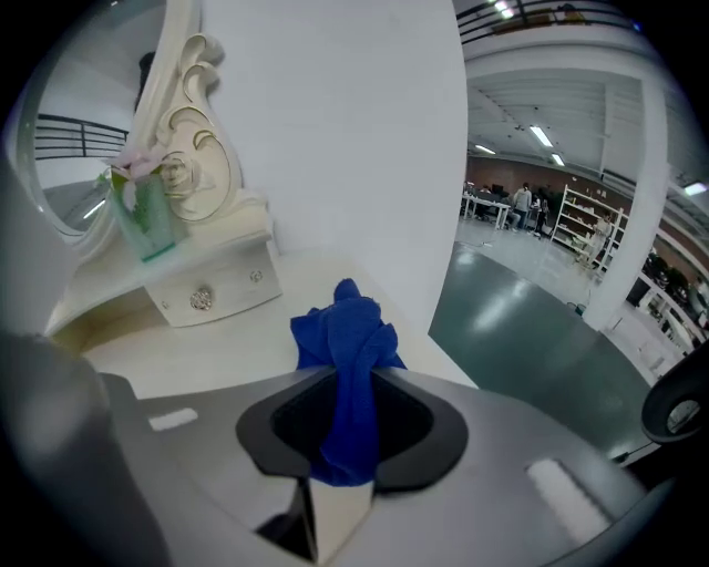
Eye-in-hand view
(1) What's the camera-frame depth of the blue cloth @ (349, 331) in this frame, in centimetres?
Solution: The depth is 11.3 cm.
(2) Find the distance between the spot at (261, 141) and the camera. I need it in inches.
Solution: 7.8 in or so.
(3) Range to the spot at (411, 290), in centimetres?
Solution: It's about 54.9 cm away.
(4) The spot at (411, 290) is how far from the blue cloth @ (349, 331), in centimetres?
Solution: Roughly 47.9 cm.
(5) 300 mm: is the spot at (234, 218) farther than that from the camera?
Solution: no
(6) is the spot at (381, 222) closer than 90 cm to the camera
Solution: yes
